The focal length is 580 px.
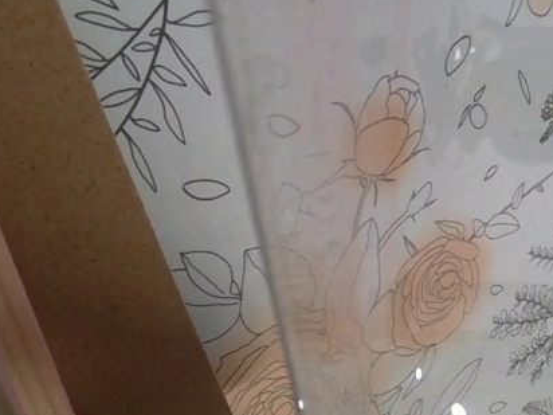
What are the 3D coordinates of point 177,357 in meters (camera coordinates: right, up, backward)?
(-0.015, -0.024, -0.092)

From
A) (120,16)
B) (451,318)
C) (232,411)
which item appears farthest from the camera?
(451,318)

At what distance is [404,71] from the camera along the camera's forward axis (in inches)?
4.08

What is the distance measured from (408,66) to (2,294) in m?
0.074

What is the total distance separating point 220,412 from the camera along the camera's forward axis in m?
0.100

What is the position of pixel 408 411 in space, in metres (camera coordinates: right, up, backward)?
(0.031, -0.047, -0.129)

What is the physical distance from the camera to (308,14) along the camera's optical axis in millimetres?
92

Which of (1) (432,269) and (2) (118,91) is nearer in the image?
(2) (118,91)

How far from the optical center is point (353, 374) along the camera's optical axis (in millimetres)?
116

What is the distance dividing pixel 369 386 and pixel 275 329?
0.030 meters

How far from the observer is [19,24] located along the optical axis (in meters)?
0.071

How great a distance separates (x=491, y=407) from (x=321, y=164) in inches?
3.55

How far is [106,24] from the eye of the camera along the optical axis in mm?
79

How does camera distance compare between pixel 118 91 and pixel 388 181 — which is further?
pixel 388 181

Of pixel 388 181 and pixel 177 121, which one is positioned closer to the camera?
pixel 177 121

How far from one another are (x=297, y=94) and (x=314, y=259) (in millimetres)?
29

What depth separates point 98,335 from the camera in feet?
0.279

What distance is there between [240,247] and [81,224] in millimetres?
26

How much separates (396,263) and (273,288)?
28 mm

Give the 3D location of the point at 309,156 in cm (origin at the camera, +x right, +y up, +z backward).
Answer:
(0.6, 0.8, -9.8)

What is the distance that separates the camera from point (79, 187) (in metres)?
0.078

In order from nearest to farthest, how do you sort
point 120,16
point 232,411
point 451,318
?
point 120,16 < point 232,411 < point 451,318

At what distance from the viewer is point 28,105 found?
0.241 ft
